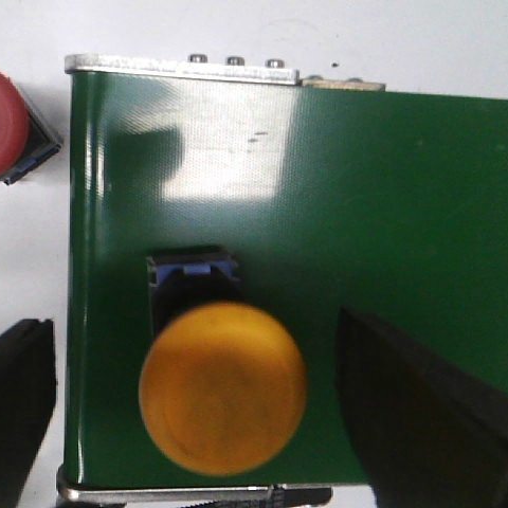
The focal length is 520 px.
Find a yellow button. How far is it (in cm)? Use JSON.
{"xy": [222, 381], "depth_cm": 11.9}
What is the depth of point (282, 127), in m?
0.19
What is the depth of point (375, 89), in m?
0.19
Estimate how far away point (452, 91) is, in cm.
26.1
